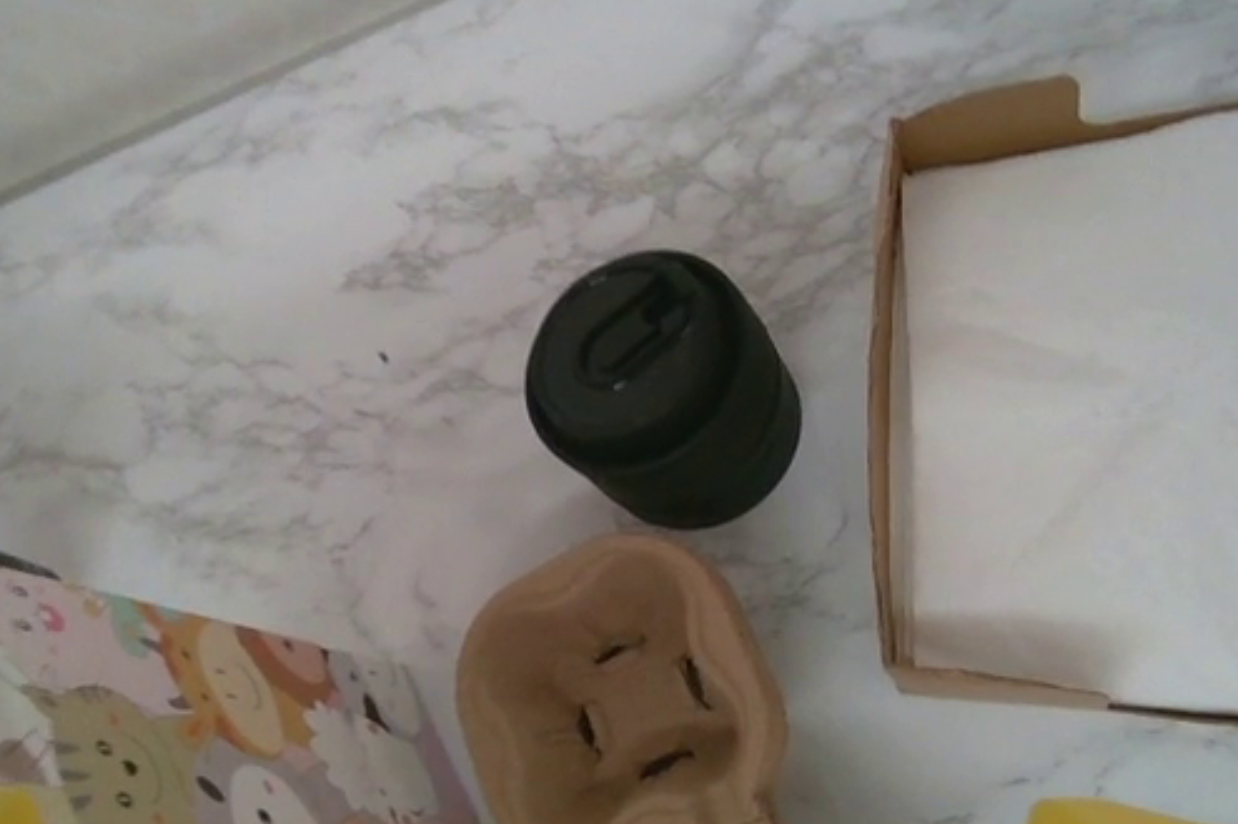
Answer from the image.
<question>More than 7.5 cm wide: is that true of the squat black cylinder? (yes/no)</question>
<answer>Yes.</answer>
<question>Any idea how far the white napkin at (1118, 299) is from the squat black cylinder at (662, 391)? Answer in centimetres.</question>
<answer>Roughly 16.1 cm.</answer>
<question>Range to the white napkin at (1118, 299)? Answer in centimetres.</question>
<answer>Roughly 33.7 cm.</answer>
